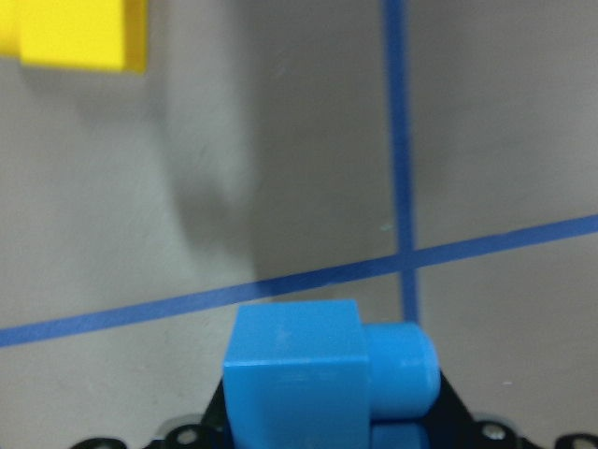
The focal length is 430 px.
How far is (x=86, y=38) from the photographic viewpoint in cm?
16.1

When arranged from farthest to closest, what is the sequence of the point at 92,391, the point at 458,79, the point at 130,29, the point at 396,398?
the point at 92,391, the point at 458,79, the point at 130,29, the point at 396,398

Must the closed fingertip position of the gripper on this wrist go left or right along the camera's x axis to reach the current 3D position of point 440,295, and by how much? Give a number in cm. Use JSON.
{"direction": "right", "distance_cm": 5.5}

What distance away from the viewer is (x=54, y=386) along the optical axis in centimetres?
20.8

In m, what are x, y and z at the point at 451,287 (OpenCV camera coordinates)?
(0.073, 0.030, 0.210)

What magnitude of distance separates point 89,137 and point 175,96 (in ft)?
0.13

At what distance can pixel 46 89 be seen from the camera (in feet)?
0.55

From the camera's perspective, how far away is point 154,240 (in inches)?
7.54

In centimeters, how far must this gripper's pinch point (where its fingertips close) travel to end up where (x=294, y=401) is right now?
5.7

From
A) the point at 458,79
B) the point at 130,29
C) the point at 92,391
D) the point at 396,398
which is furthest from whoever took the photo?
the point at 92,391

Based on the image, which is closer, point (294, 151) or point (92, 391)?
point (294, 151)

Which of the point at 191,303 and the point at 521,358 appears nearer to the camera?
the point at 191,303

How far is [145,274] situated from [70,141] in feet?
0.21

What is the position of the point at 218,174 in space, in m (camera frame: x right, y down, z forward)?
(-0.036, -0.022, 0.186)

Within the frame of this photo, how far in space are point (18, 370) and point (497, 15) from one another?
0.871ft

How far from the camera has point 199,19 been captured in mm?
166

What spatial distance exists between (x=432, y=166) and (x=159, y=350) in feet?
0.50

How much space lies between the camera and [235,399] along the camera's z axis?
0.11 m

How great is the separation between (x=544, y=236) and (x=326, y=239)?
0.10 m

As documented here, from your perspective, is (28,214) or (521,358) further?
(521,358)

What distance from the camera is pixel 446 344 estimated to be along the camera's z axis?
0.22m

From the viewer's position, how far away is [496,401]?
0.23 m

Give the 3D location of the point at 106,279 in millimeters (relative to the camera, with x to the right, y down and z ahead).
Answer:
(-88, 24, 195)

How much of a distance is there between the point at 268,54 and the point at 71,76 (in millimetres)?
77

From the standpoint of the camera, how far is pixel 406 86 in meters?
0.18

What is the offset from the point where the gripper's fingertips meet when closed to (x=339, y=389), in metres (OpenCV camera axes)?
(-0.003, -0.017, -0.054)

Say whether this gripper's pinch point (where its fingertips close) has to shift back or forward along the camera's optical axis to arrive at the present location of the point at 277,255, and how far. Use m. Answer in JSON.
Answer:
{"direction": "forward", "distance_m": 0.038}
